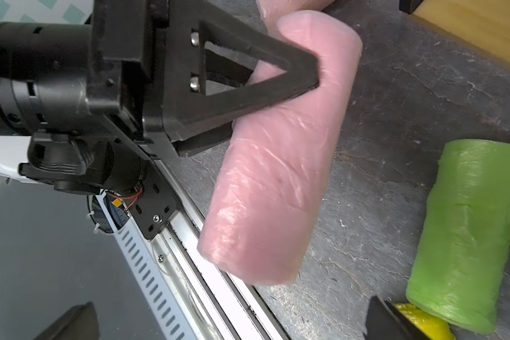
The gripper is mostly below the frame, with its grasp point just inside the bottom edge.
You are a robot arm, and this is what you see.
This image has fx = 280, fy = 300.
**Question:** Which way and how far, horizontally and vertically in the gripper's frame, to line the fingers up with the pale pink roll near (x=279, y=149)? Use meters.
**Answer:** 0.025 to the right, then 0.031 up

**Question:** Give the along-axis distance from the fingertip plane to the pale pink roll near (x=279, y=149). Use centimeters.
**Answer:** 7.0

